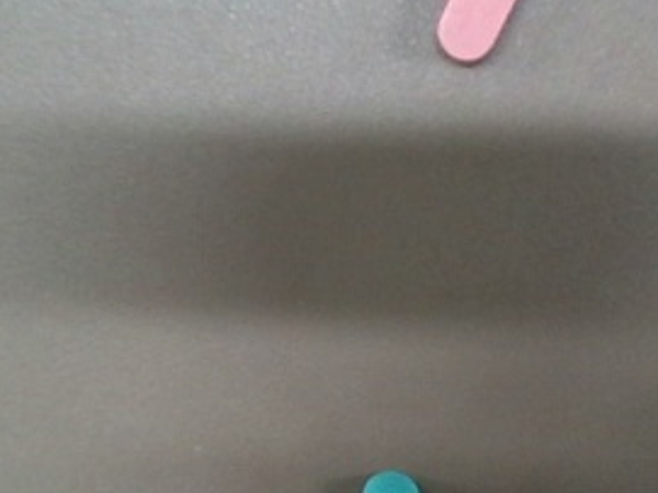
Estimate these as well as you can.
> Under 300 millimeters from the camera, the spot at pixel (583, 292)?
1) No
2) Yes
2)
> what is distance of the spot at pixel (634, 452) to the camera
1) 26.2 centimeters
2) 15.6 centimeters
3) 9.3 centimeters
2)
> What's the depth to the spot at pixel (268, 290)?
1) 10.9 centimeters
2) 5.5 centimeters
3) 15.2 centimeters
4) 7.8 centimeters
3)
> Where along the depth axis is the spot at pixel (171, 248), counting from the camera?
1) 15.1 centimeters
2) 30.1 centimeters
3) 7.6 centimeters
1)
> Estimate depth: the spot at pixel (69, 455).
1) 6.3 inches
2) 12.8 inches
1)
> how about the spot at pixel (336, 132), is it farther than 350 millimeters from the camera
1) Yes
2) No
2)
